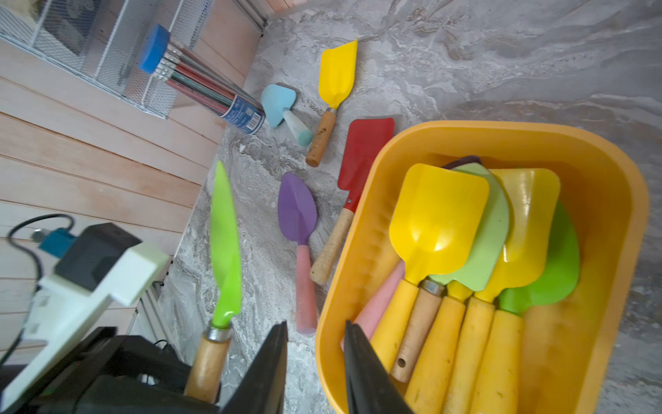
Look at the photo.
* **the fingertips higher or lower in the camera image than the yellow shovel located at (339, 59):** lower
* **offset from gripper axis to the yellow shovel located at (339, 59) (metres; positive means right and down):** (0.03, -0.12)
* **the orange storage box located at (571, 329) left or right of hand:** right
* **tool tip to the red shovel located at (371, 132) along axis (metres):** 0.24
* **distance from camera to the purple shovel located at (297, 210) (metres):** 0.35
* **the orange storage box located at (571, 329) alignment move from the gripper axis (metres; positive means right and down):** (0.17, 0.05)
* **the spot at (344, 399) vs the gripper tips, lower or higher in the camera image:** lower
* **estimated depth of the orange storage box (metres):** 0.15
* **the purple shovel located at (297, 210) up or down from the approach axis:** down
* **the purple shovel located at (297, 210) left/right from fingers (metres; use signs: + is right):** -0.03
